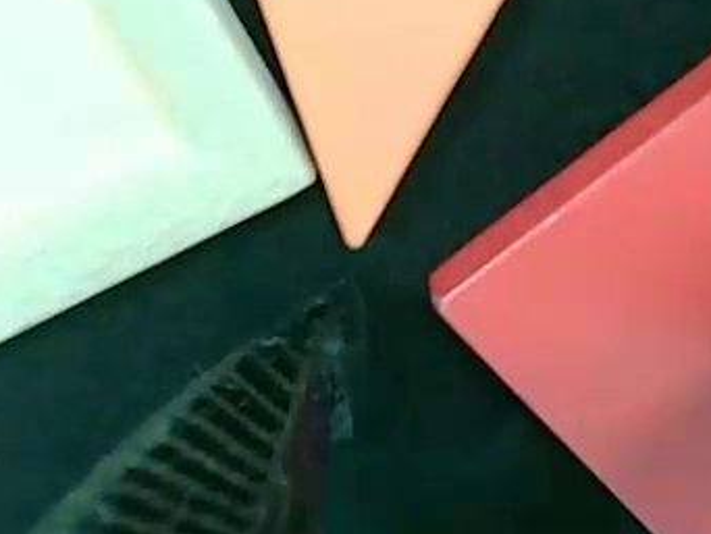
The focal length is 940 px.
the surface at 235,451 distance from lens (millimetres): 100
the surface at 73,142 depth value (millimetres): 114
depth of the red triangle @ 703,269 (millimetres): 122
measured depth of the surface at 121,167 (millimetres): 115
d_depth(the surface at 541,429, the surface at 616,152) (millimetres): 21
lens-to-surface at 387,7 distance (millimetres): 101
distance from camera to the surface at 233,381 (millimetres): 108
